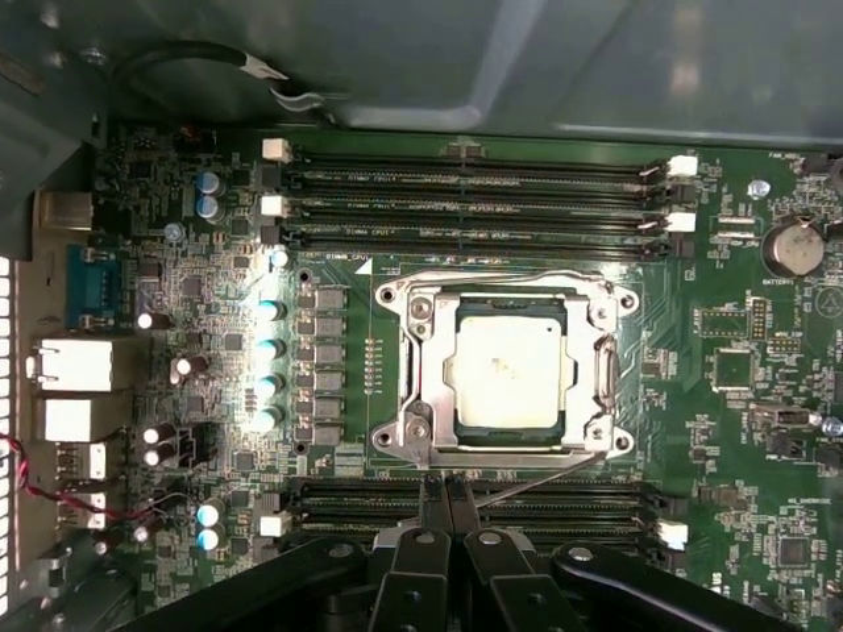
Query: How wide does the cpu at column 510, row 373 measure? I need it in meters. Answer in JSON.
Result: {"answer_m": 0.04}
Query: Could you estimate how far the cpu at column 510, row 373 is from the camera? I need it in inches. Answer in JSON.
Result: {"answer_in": 8}
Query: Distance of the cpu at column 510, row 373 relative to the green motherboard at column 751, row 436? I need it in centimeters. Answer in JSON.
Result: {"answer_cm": 11}
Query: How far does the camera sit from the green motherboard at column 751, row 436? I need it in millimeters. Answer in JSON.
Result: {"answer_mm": 212}
